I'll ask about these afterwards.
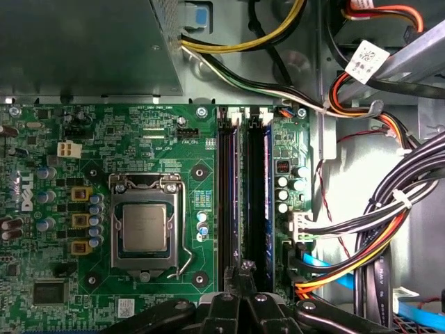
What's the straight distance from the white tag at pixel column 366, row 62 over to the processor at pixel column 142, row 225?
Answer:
16.3 cm
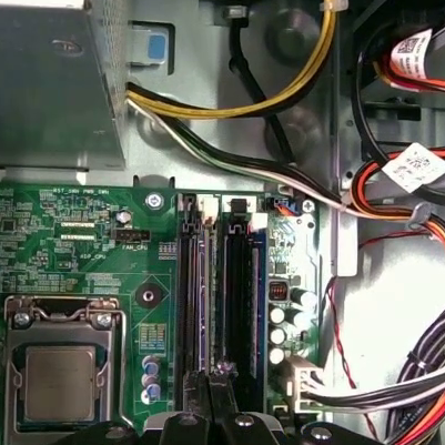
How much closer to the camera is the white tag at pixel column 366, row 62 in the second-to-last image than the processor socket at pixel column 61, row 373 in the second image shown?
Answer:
6.1 cm
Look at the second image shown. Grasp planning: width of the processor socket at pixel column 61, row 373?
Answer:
3.1 cm
